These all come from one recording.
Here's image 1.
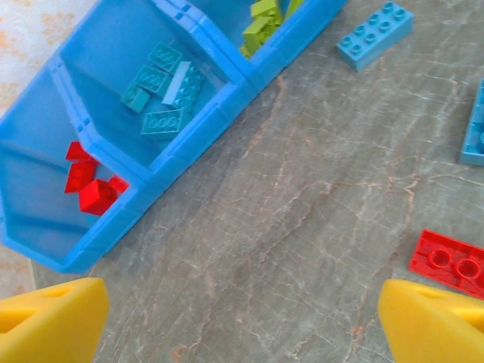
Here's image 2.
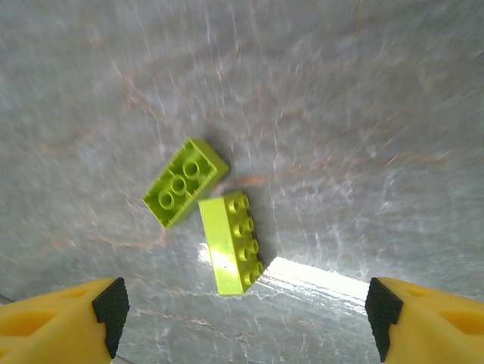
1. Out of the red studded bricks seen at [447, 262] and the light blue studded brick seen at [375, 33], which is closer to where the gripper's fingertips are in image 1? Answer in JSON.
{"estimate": "red studded bricks"}
